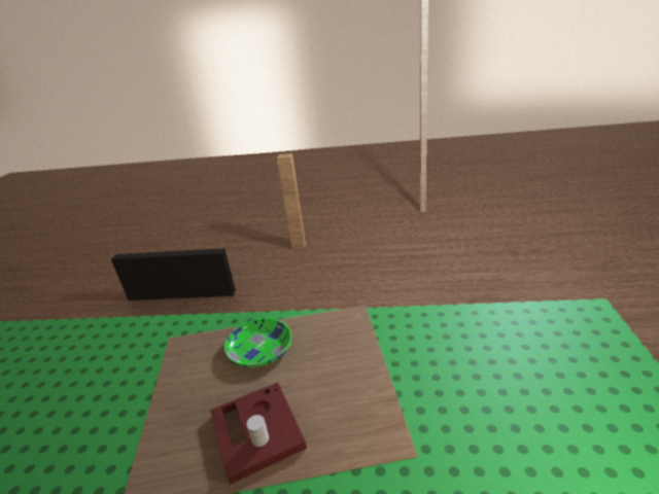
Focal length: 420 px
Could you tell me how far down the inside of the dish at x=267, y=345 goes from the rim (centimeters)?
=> 2.1 centimeters
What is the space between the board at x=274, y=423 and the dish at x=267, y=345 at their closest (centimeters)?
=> 6.0 centimeters
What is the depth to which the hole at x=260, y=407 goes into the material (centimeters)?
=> 0.6 centimeters
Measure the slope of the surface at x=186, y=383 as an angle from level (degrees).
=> 0 degrees
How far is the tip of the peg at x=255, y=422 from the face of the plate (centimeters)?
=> 4.3 centimeters
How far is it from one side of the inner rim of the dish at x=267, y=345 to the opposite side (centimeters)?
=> 14.4 centimeters
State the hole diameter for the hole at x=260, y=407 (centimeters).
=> 3.4 centimeters
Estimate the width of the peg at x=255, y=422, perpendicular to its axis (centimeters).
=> 2.9 centimeters
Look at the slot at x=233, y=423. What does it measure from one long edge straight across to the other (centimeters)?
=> 2.7 centimeters
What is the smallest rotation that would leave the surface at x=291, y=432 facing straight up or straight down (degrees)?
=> 0 degrees
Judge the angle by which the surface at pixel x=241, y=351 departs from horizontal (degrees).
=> 2 degrees
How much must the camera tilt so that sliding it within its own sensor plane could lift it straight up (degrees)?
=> 30 degrees
